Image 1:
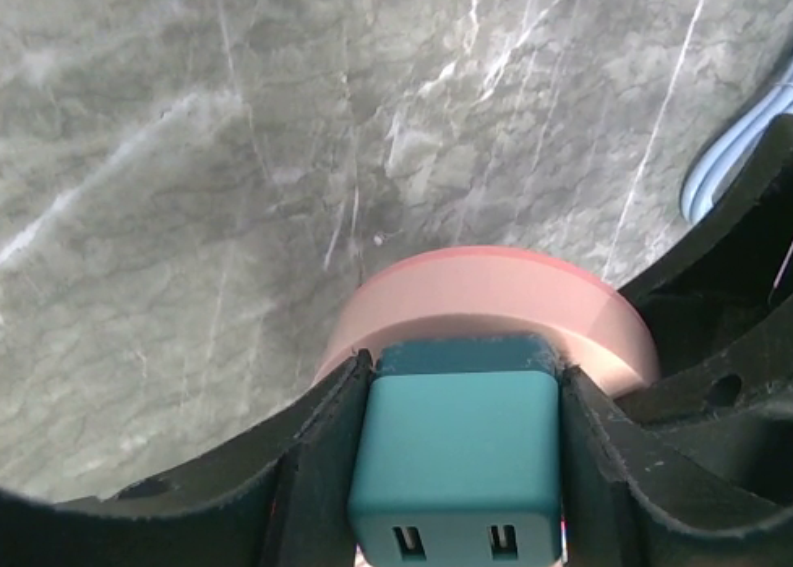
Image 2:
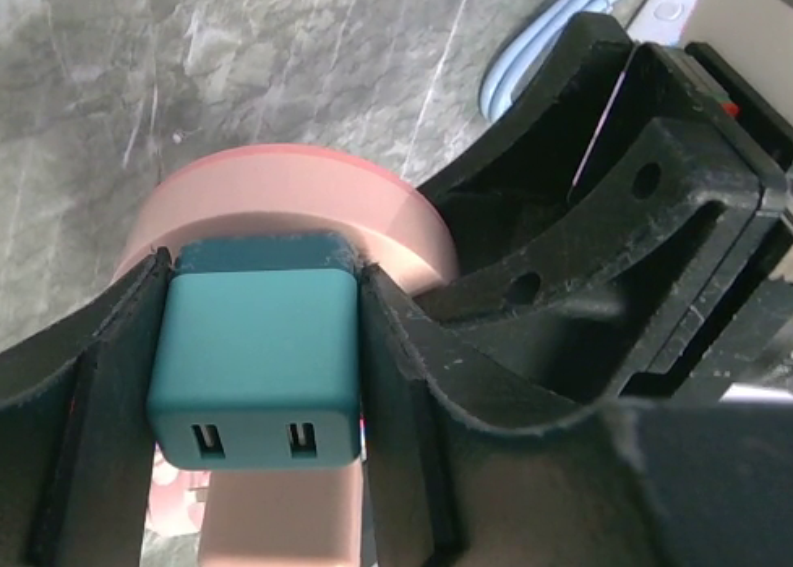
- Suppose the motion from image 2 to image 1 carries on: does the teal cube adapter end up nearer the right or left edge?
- Right
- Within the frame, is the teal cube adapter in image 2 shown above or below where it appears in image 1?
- Above
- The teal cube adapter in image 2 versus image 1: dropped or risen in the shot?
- Risen
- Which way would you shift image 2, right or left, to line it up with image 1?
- Right
